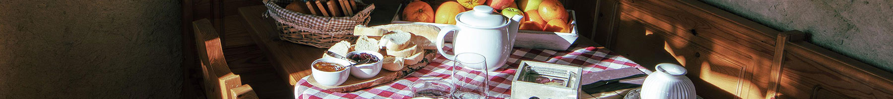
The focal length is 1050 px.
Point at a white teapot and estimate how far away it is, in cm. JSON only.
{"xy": [482, 35], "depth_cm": 298.5}
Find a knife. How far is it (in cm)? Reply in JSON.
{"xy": [610, 81], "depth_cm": 293.0}
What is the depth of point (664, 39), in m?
3.84
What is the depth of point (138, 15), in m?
4.04
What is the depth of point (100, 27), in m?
4.00
